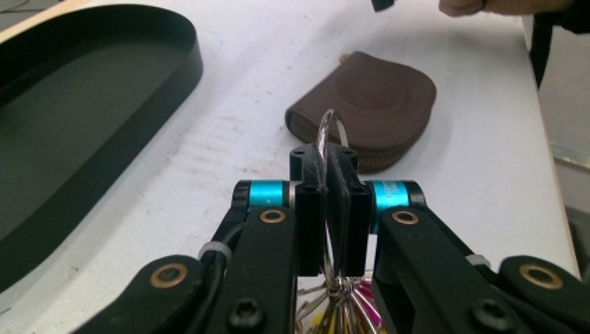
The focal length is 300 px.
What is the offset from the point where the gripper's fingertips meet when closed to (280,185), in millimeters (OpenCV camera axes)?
(-14, -2, -21)

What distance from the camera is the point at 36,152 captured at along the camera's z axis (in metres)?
0.219

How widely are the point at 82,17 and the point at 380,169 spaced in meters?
0.314

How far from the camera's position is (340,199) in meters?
0.087

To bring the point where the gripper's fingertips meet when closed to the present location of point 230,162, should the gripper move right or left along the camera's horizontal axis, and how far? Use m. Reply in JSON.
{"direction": "left", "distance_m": 0.056}

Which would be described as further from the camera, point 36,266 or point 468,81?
point 468,81

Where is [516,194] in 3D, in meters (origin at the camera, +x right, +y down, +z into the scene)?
(0.152, 0.019, 0.205)

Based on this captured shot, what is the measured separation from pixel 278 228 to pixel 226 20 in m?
0.341

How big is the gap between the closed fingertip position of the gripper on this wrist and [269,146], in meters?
0.119

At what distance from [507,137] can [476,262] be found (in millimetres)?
223

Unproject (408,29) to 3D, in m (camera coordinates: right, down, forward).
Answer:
(0.128, -0.156, 0.341)

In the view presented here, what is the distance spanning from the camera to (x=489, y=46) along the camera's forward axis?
32.2cm

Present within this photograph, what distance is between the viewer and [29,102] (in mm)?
252

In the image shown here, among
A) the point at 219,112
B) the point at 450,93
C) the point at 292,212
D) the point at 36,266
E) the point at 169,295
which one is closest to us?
the point at 169,295

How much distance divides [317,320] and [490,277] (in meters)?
0.099

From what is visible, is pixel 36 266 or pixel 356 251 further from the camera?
pixel 36 266

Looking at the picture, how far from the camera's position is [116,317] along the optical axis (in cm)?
4.9

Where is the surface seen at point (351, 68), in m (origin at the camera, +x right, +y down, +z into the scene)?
(0.045, -0.078, 0.241)

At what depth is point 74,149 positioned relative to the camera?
0.725 ft

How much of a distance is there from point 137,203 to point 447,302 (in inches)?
7.58

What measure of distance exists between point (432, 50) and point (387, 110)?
15.3 cm

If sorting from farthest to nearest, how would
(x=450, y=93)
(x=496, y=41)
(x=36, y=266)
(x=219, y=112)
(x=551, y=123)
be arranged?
(x=551, y=123), (x=496, y=41), (x=450, y=93), (x=219, y=112), (x=36, y=266)

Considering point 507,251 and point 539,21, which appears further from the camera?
point 539,21

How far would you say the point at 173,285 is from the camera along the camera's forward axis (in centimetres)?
5.6

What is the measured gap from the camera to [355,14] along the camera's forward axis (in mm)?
360

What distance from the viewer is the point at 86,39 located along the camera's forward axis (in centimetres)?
30.3

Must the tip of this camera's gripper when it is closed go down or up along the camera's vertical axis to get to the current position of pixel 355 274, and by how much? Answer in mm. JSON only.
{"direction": "down", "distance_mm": 25}
